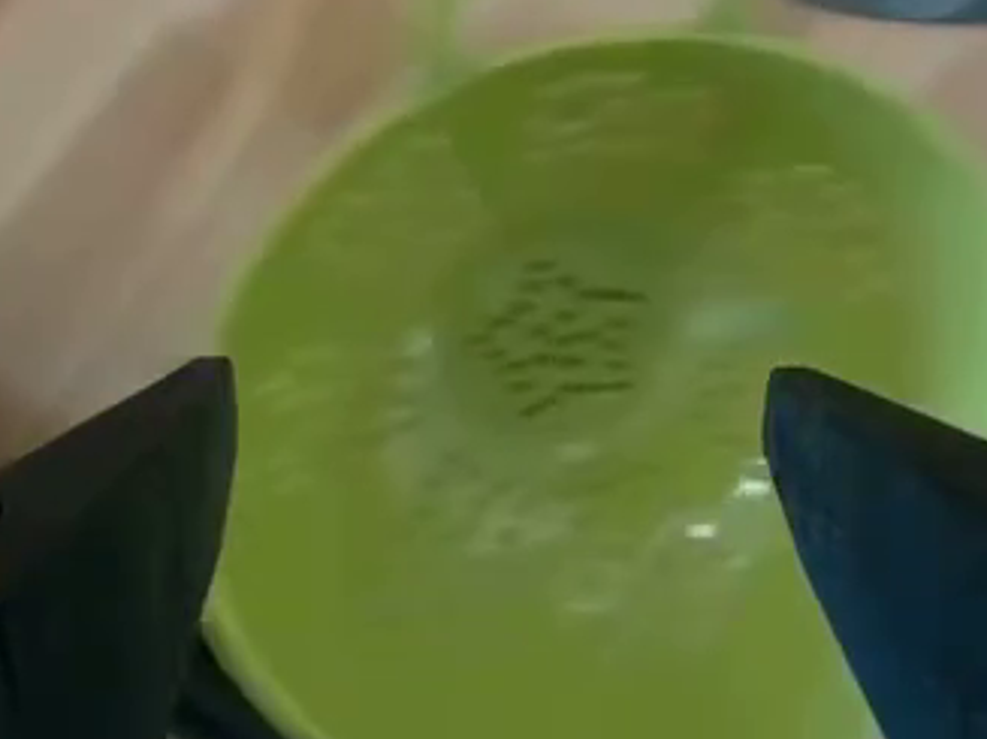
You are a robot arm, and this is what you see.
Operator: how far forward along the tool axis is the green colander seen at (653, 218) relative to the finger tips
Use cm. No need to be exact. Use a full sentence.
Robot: Depth-wise, along the approach, the green colander seen at (653, 218) lies in front of the fingers by 10 cm.
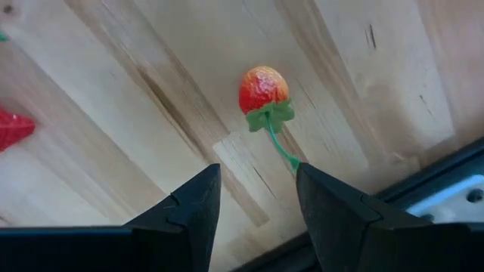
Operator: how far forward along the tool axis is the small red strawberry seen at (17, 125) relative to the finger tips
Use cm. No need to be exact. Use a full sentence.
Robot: Depth-wise, along the approach, the small red strawberry seen at (17, 125) lies in front of the fingers by 2 cm.
